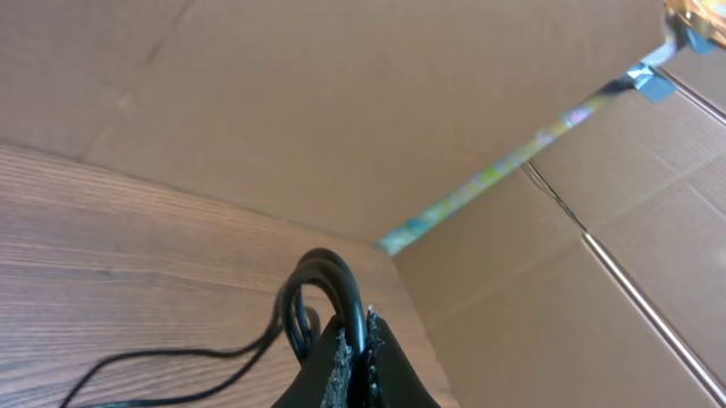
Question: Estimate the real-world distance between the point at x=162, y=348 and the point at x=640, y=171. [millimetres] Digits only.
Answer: 868

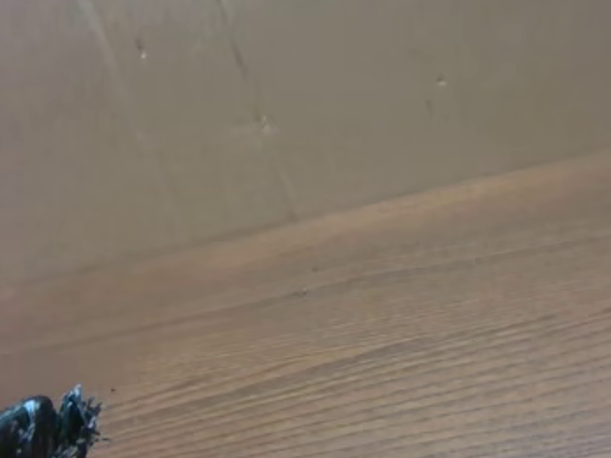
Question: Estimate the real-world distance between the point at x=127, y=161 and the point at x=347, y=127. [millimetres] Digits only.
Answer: 254

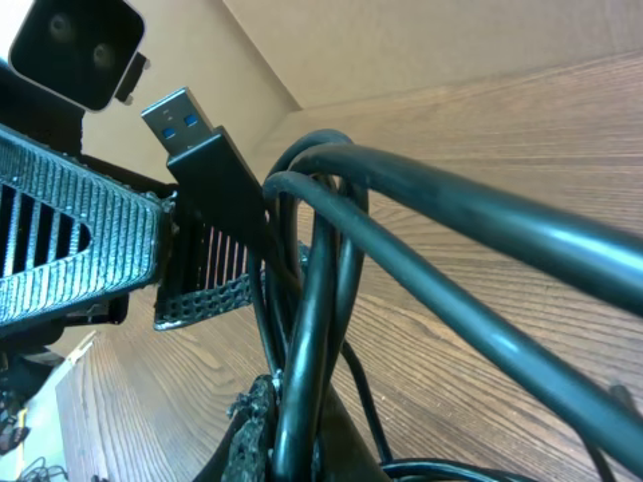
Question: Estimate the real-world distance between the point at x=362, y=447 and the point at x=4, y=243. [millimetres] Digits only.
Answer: 79

